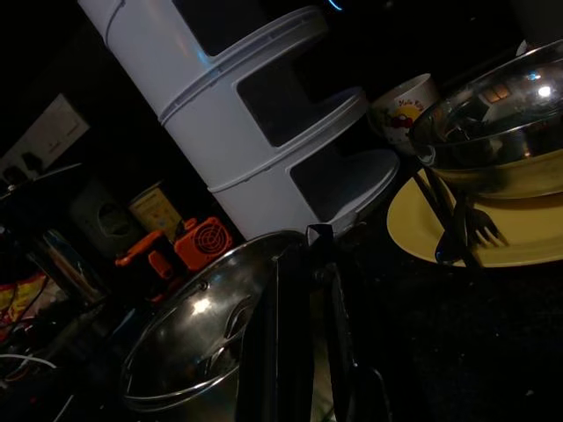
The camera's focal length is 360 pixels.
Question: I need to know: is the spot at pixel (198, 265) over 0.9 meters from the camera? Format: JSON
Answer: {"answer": false}

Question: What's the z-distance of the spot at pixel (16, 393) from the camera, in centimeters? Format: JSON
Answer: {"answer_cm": 44.6}

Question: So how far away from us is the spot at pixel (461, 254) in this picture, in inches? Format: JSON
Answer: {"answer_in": 8.6}

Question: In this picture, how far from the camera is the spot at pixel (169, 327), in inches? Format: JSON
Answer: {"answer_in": 9.9}

